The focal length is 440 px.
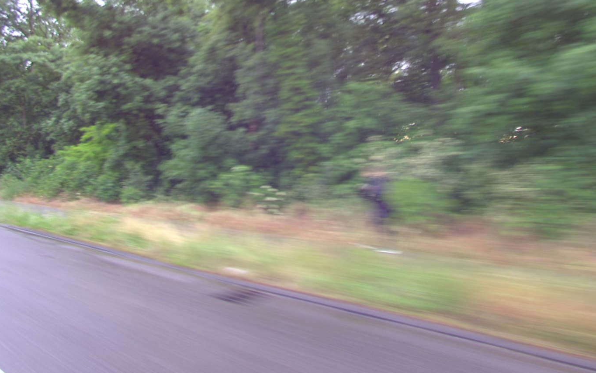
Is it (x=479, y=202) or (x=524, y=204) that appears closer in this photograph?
(x=524, y=204)

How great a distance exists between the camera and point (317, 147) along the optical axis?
15221 millimetres

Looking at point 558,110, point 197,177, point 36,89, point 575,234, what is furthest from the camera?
point 36,89

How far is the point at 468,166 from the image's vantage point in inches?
489

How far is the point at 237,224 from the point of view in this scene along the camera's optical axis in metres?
12.4

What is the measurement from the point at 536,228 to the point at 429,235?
6.86 feet

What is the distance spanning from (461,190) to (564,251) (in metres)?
4.38

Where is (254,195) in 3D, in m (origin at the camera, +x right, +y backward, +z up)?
(-1.48, -14.51, -0.30)

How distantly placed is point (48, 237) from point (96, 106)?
33.2 feet

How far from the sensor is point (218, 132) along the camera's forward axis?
16.5 meters

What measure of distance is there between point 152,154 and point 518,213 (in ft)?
57.6

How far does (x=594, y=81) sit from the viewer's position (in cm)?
913

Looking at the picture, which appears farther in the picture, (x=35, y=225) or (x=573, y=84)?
(x=35, y=225)

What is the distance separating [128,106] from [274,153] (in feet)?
24.7

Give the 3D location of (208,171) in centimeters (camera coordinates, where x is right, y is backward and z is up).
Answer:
(-343, -1650, 55)

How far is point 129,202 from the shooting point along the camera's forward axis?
60.1 feet

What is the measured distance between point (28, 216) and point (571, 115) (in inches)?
625

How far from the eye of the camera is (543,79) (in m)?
9.66

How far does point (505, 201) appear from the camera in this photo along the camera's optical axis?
34.8 feet

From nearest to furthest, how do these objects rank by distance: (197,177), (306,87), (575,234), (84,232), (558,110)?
(575,234) → (558,110) → (84,232) → (306,87) → (197,177)

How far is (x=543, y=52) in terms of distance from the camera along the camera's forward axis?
10.5m

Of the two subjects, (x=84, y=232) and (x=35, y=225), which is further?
(x=35, y=225)

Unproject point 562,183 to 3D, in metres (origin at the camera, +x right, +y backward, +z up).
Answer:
(5.37, -9.04, 0.07)
